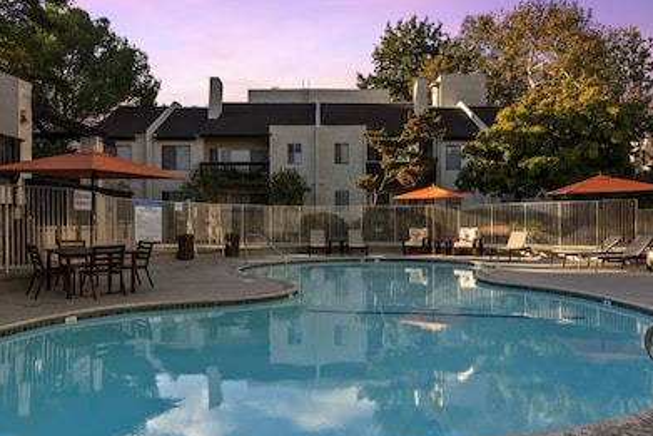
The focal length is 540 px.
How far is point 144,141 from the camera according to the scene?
29.5 meters

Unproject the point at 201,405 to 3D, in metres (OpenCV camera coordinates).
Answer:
(-1.18, 1.76, 5.03)

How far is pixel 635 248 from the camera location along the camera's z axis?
47.4 ft

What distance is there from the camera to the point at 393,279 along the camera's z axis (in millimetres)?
14497

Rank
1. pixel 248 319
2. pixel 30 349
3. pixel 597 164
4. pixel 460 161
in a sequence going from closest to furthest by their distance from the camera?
pixel 30 349 < pixel 248 319 < pixel 597 164 < pixel 460 161

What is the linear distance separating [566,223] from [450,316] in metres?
12.2

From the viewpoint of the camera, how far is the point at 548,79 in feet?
104

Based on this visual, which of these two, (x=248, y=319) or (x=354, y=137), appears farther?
(x=354, y=137)

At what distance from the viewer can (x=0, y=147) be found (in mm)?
12539

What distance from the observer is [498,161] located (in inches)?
895

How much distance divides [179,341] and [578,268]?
1201cm

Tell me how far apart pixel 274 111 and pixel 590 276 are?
23124mm

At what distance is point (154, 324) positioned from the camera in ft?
27.1

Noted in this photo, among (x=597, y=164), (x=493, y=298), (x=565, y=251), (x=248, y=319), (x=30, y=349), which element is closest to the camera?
(x=30, y=349)

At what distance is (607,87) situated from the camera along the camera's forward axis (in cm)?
2870

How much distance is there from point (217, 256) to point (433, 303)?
11.0m

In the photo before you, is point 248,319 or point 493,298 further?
point 493,298

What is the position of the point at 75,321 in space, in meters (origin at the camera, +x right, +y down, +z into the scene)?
(-3.70, 1.54, 7.93)

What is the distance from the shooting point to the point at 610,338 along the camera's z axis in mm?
7473

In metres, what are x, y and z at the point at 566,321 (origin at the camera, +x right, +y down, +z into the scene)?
(3.83, 1.66, 8.66)

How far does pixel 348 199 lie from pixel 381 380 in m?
23.6

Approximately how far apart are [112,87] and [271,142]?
12.5m
